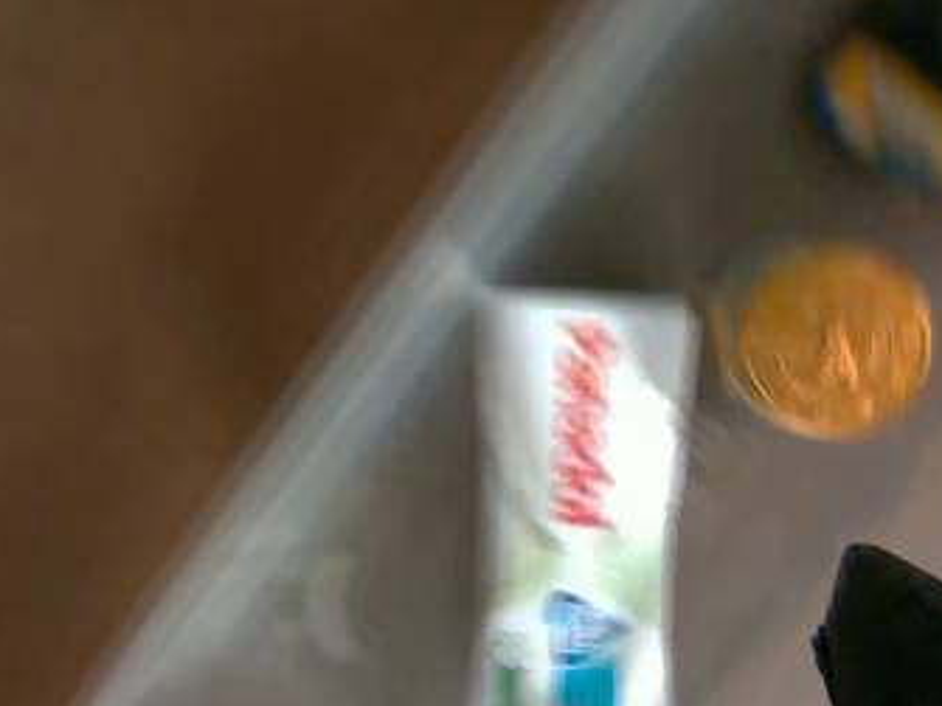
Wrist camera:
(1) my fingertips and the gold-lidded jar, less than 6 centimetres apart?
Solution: No
